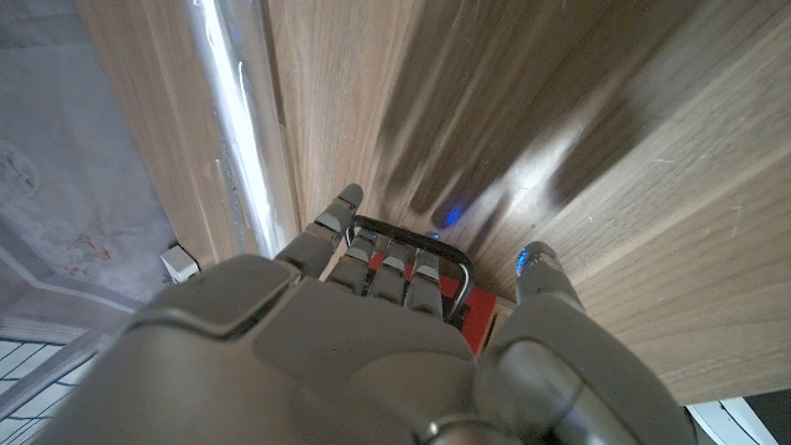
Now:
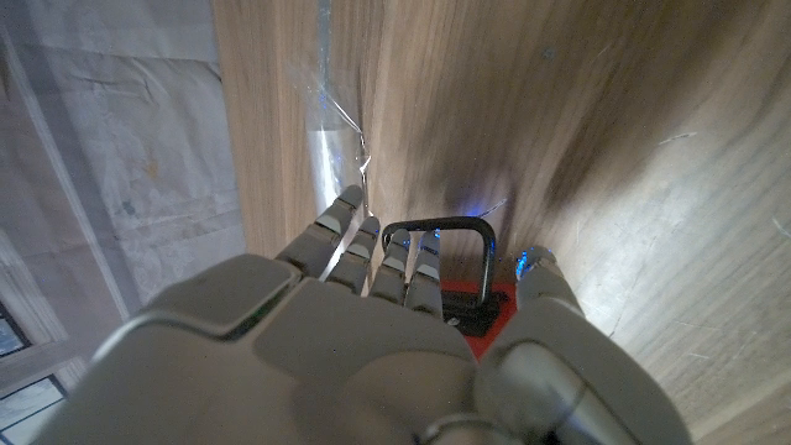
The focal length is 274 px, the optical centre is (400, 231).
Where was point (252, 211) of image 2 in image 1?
[98, 19]
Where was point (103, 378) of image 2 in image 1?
on the gripper
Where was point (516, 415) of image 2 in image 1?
on the gripper
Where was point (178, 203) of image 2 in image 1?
out of view
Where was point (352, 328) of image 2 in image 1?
on the gripper
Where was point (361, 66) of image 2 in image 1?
out of view
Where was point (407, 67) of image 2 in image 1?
out of view
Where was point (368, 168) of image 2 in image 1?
out of view
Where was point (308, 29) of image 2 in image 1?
out of view
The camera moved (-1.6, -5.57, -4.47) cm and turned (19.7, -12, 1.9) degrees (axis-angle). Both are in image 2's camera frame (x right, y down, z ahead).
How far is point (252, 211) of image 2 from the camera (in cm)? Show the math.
In image 1: (98, 19)
Lens distortion: small, but non-square pixels can throw off triangulation
Depth by eye ≈ 50.9 cm
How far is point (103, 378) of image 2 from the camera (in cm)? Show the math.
In image 1: it moves with the camera, so can't triangulate
Depth by eye ≈ 4.5 cm
